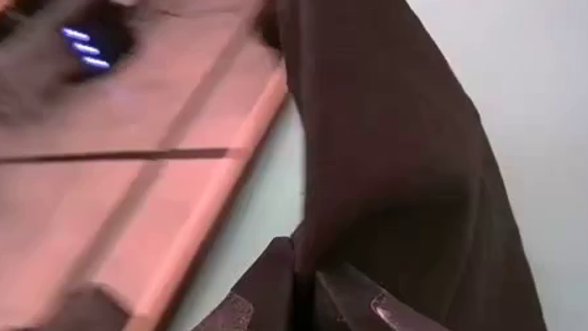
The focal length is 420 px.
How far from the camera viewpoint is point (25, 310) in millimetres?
1594

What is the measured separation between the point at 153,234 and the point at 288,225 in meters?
1.490

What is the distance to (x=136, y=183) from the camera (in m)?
1.992

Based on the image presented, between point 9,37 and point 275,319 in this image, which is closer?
point 275,319

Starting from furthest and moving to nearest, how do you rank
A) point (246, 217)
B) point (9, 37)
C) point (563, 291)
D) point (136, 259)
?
point (9, 37), point (136, 259), point (246, 217), point (563, 291)

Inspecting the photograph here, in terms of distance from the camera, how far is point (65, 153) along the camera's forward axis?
2.422m

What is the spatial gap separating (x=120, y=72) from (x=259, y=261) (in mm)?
3344

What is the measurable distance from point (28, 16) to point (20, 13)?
5.3 cm

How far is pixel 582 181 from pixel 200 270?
11.39 inches

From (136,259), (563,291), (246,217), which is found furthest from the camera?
(136,259)

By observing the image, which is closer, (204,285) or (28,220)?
(204,285)

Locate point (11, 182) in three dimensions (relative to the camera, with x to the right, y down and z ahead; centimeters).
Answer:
(-172.6, 10.1, 241.8)

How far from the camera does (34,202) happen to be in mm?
2167

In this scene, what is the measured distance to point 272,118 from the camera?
0.452 metres

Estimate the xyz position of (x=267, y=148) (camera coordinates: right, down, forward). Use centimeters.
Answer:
(-2.9, -1.7, 43.5)

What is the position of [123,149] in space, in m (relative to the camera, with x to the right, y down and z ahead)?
(-0.931, -0.086, 2.235)

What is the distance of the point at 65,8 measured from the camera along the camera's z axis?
312.1 cm

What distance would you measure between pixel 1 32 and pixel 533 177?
3554 mm

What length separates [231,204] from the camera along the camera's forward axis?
0.389 meters

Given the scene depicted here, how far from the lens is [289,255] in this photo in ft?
0.305

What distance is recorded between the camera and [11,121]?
118.72 inches

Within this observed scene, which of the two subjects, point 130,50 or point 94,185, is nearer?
point 94,185

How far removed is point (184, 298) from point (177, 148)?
6.063 feet
